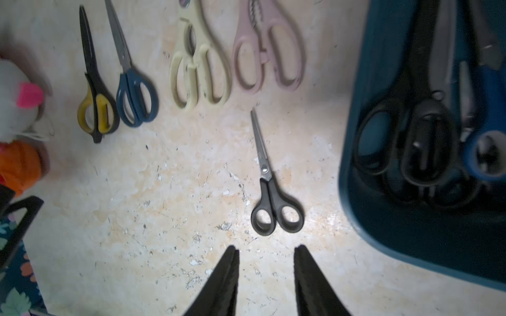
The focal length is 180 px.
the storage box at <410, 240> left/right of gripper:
Right
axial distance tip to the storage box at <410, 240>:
27 mm
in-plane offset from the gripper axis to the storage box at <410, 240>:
Right by 110 mm, down by 20 mm
